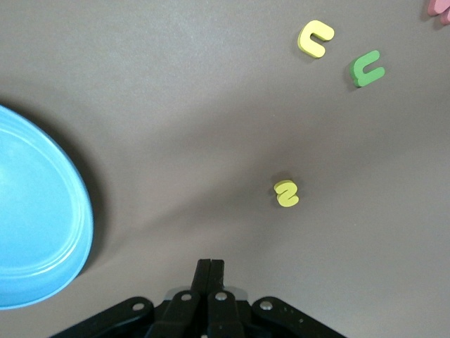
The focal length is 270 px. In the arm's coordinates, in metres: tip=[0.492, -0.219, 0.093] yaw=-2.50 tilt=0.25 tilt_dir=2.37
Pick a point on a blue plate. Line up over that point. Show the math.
Blue plate: pixel (46, 210)
Where the gripper would land: (211, 203)
Error right in the picture: about -0.149 m
Error up in the picture: about 0.003 m
Picture right, in the arm's axes = (cos(yaw), sin(yaw)) = (cos(-2.50), sin(-2.50)) = (-0.801, -0.598)
Picture up, in the arm's axes = (-sin(yaw), cos(yaw)) = (0.598, -0.801)
Move = error right * picture right + error up * picture up = -0.149 * (-0.801, -0.598) + 0.003 * (0.598, -0.801) = (0.121, 0.087) m
Goal = tip + move = (0.492, -0.219) + (0.121, 0.087) = (0.613, -0.132) m
Distance to move = sqrt(0.121^2 + 0.087^2) = 0.149 m
Lined up to begin with (within 0.02 m)? 0.149 >= 0.02, so no
